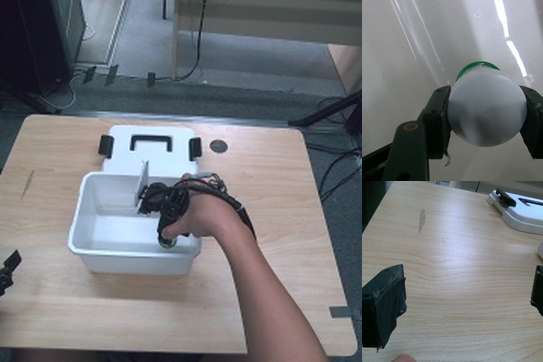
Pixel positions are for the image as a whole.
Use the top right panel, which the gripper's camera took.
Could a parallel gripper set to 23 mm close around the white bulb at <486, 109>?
No
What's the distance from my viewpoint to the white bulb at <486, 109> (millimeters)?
83 mm
